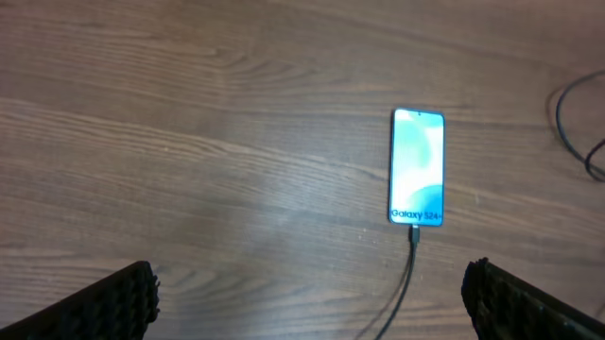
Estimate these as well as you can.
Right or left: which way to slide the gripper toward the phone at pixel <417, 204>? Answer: Right.
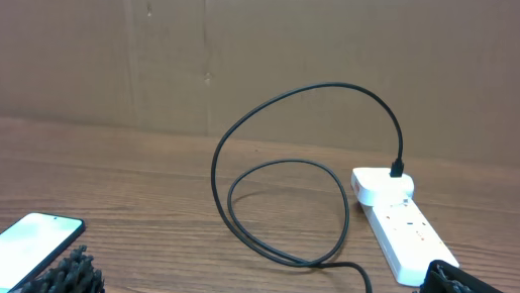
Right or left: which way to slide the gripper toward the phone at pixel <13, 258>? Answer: Left.
